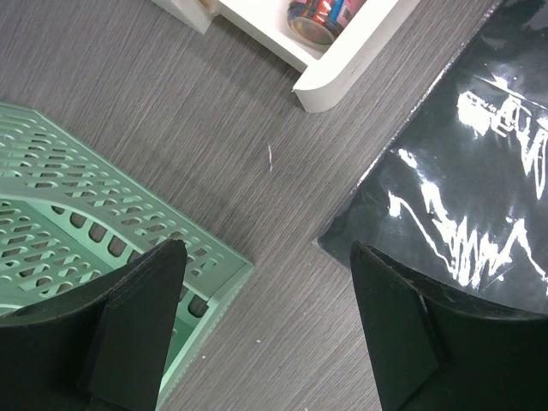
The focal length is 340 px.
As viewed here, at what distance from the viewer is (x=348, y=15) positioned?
0.715 ft

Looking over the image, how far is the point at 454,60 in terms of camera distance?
0.244 metres

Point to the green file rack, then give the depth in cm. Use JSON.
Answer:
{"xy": [68, 223], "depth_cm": 31.5}

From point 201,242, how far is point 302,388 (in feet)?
0.507

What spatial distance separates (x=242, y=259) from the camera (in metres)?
0.284

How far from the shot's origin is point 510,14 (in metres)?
0.233

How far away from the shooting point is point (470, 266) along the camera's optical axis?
25.1cm

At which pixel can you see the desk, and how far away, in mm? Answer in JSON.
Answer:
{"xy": [214, 154], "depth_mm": 287}

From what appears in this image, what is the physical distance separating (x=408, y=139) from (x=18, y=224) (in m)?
0.334

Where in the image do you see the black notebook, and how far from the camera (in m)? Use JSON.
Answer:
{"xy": [462, 197], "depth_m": 0.248}

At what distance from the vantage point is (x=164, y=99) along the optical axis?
0.291 metres

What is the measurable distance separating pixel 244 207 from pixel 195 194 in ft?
0.149

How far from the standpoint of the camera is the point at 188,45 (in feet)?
0.926

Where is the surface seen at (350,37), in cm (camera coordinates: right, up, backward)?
(4.3, 9.5, -18.7)

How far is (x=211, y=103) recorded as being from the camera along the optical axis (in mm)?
283

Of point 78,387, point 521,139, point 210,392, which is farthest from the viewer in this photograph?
point 210,392

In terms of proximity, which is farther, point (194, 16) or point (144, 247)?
point (194, 16)

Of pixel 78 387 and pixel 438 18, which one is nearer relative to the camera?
pixel 78 387

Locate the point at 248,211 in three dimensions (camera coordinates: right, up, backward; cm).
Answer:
(-2.2, -0.3, -28.6)

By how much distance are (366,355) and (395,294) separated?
0.209 metres
